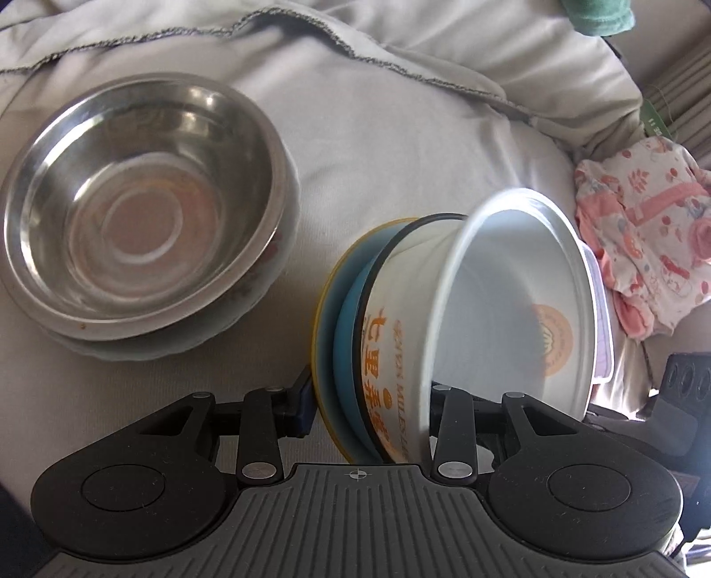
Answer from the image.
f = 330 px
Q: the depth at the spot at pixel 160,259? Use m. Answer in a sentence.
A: From the lens, the spot at pixel 160,259 is about 0.174 m away.
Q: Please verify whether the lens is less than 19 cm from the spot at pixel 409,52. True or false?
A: false
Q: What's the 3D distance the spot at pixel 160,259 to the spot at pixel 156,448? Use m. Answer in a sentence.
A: Going straight from the spot at pixel 160,259 to the spot at pixel 156,448 covers 0.144 m.
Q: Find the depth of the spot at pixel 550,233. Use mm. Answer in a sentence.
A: Along the camera's viewing axis, the spot at pixel 550,233 is 148 mm out.
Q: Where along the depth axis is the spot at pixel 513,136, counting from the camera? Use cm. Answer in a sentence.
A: The spot at pixel 513,136 appears at a camera distance of 45.5 cm.
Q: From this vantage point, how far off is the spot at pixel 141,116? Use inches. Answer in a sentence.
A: The spot at pixel 141,116 appears at a camera distance of 6.4 in.
